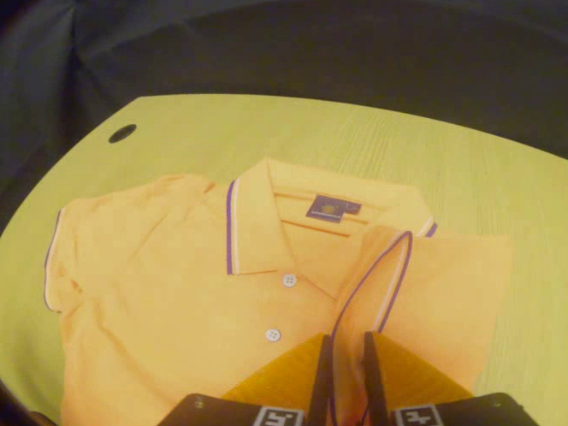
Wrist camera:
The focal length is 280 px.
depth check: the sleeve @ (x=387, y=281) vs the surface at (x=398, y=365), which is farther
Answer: The sleeve @ (x=387, y=281), I'd say.
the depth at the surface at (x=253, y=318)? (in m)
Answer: The camera is 0.170 meters from the surface at (x=253, y=318).
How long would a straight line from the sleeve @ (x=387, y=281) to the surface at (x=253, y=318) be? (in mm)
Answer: Best guess: 93 millimeters.
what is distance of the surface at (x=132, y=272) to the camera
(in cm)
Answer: It's roughly 20.6 centimeters from the lens.
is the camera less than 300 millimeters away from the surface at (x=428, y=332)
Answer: Yes.
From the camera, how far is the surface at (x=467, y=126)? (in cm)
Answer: Its depth is about 30.9 centimeters.
